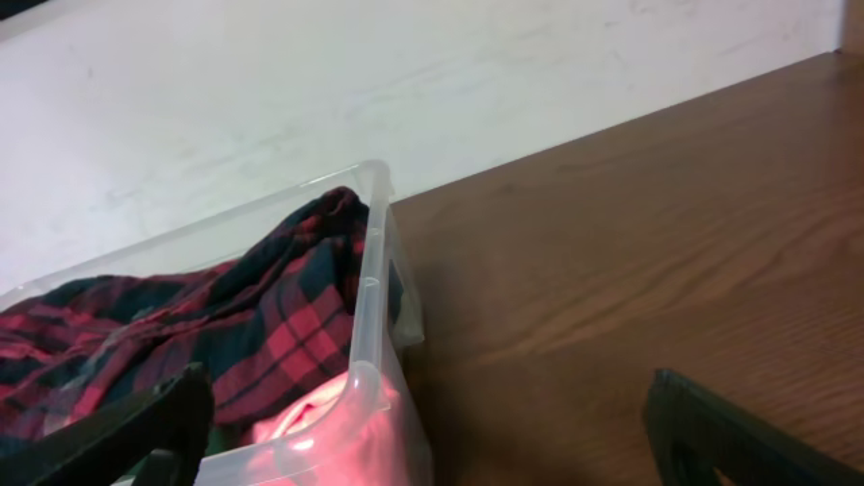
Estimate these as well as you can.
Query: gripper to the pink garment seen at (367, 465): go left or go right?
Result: left
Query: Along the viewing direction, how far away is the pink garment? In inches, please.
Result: 7
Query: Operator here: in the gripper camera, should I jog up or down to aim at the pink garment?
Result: down
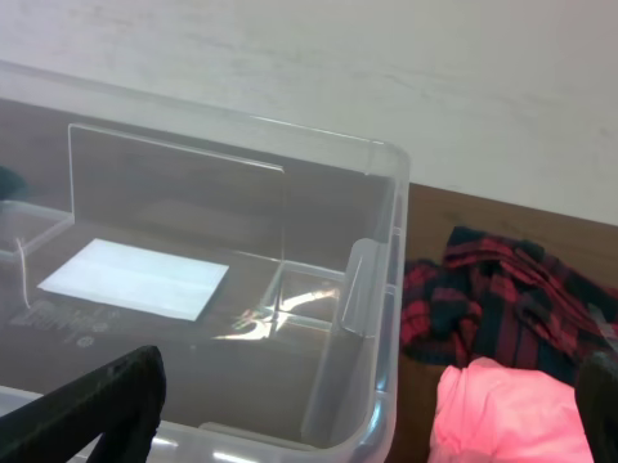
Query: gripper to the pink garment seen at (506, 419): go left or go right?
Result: right
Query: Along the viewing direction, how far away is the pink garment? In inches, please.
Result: 10
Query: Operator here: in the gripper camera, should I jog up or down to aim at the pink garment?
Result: down
